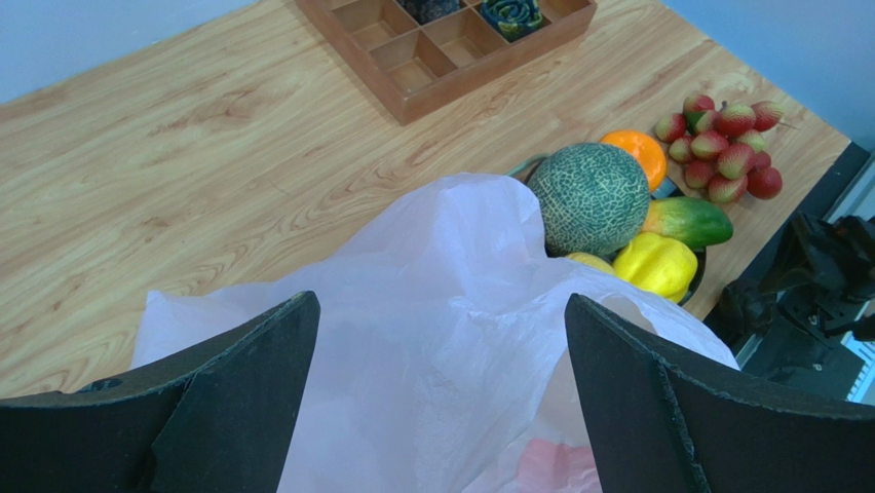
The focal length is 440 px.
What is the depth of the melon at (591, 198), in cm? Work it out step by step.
Physical span: about 10.8 cm
Edge pixels: (575, 145), (609, 253)
Span in pixels = sqrt((609 - 575)^2 + (253 - 145)^2) = 113 px
Distance = focal length * physical span / span in pixels = 440 * 10.8 / 113 = 42.1 cm
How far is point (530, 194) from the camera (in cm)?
37.5
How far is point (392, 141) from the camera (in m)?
0.546
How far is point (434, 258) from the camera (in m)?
0.237
